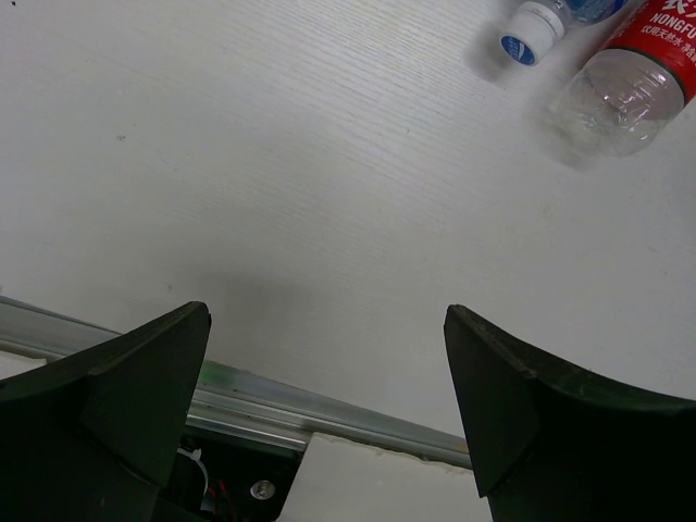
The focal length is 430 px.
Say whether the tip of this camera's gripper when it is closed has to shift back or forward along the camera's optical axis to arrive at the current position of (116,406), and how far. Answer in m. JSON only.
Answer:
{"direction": "back", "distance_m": 0.058}

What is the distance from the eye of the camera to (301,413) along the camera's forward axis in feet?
1.142

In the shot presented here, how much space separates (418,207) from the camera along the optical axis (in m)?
0.307

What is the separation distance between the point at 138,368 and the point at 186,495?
0.804 feet

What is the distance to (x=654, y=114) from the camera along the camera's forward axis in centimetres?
25.2

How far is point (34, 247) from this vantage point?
0.286 metres

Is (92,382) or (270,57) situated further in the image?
(270,57)

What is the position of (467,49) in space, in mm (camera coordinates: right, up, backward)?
(84, 142, -280)

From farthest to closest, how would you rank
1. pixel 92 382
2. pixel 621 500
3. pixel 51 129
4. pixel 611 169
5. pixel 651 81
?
pixel 611 169 > pixel 51 129 > pixel 651 81 > pixel 92 382 > pixel 621 500

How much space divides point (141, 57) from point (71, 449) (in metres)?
0.256

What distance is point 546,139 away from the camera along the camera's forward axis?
30.3 centimetres

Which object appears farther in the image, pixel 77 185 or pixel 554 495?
pixel 77 185

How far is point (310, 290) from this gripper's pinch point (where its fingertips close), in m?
0.167

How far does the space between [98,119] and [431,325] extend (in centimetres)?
27.3

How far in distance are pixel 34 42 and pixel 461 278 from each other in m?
0.319

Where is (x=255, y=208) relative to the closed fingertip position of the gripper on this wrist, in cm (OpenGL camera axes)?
(-5.3, 5.6, -14.5)

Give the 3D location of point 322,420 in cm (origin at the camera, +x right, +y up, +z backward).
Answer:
(-1.4, -12.8, -35.2)

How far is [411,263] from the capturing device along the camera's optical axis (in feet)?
1.044

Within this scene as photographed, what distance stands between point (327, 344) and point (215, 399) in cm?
10.1

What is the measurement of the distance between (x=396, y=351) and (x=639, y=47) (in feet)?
0.825

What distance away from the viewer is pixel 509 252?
32.5 cm

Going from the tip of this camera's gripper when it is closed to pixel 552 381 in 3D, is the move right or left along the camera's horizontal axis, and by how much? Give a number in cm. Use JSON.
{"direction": "right", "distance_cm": 4.6}

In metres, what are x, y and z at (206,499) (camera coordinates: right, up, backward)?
(-0.111, -0.194, -0.351)

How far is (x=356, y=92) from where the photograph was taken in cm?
28.0

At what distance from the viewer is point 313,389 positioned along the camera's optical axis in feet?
1.117

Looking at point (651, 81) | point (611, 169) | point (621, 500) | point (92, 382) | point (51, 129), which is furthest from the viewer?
point (611, 169)
